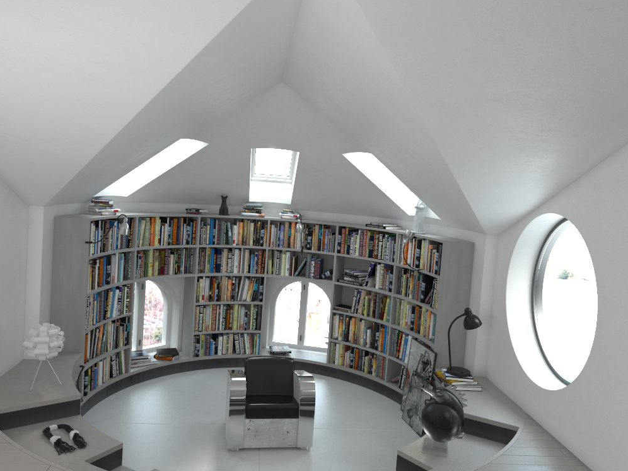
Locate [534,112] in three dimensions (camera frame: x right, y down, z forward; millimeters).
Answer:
(1355, -756, 3420)

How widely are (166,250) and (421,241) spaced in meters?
3.14

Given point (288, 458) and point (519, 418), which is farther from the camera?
point (288, 458)

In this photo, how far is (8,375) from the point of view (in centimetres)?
495

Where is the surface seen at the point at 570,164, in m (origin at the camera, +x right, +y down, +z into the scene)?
(1.89, -0.52, 4.10)

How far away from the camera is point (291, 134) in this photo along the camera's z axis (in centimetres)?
631

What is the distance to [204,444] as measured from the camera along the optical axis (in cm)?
542

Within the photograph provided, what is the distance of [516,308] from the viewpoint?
5.48 metres

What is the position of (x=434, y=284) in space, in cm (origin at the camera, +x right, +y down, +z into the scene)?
(133, 54, 619)

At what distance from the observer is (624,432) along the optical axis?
3.68m

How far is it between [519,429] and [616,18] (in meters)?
3.29

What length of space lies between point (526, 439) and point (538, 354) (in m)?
1.04

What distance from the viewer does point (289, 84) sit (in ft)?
18.0

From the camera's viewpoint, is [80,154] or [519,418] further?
[519,418]

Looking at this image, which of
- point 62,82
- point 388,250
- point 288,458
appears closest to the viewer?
point 62,82

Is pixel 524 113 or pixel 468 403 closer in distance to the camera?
pixel 524 113

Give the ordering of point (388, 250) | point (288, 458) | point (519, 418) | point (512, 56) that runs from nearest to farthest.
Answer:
point (512, 56), point (519, 418), point (288, 458), point (388, 250)

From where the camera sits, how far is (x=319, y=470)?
16.7 feet

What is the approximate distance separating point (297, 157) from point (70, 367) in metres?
3.39

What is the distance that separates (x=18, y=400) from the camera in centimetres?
445

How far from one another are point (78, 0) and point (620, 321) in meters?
3.77

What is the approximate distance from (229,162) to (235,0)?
4.22 m

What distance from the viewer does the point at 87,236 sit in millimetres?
5578
